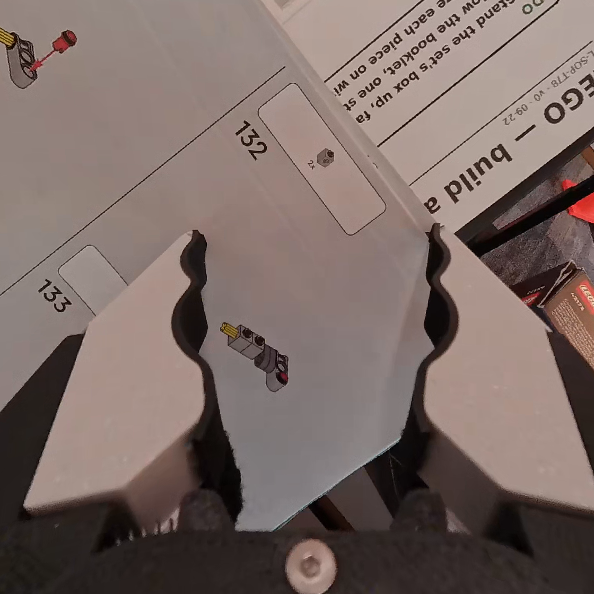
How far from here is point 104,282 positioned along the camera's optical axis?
0.156m

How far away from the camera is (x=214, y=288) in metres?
0.153

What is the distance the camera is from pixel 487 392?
0.076 meters

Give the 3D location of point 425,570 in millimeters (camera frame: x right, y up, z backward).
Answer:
(15, -31, -51)

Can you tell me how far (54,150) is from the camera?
14.5 cm

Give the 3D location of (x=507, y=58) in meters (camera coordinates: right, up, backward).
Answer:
(0.071, 0.081, -0.135)

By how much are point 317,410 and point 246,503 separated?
0.150 feet

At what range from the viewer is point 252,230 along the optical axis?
0.486 ft

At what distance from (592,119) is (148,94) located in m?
0.148

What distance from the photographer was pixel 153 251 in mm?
152

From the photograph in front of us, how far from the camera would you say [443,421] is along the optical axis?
71mm

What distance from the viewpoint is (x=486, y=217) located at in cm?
14.5

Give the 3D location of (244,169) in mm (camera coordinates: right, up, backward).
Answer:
(-18, 45, -144)

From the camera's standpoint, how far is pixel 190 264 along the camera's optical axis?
0.115 meters
